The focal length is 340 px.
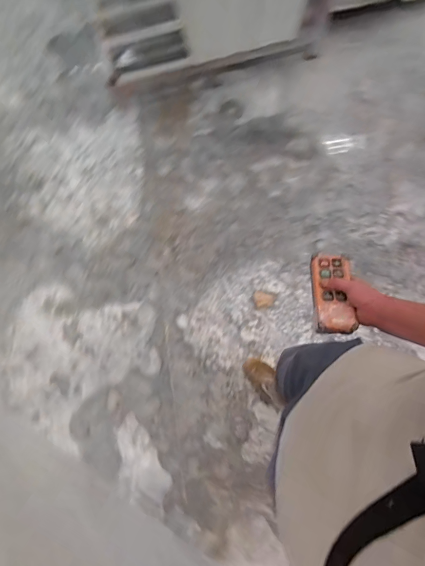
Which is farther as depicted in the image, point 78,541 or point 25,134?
point 25,134

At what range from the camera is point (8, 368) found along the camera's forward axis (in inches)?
51.49

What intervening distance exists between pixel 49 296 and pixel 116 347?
35.7cm

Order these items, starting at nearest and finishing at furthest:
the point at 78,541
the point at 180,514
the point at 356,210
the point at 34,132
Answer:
1. the point at 78,541
2. the point at 180,514
3. the point at 356,210
4. the point at 34,132

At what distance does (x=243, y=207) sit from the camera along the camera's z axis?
1.465 metres

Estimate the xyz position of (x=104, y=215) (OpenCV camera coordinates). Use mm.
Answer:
(-462, -290, 1442)

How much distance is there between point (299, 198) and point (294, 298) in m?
0.427

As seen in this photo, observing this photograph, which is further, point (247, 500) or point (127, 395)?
point (127, 395)

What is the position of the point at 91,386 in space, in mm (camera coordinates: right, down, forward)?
(-460, 393, 1291)

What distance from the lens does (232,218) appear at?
145.5 centimetres

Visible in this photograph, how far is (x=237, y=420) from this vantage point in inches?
48.88

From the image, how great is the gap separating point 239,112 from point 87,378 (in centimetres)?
138.9

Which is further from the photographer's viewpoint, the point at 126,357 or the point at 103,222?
the point at 103,222

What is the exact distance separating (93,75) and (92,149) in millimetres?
334

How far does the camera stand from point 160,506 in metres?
1.167

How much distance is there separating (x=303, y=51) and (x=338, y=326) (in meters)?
1.404

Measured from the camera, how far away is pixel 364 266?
4.393ft

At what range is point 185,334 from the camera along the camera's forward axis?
4.420 ft

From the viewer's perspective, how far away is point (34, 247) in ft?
4.658

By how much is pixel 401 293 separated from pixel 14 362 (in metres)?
1.512

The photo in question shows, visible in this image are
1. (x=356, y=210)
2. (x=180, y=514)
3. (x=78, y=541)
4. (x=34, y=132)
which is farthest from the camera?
(x=34, y=132)

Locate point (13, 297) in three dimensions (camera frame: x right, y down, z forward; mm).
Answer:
(-821, 61, 1399)

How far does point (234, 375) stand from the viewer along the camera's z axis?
128.2 cm
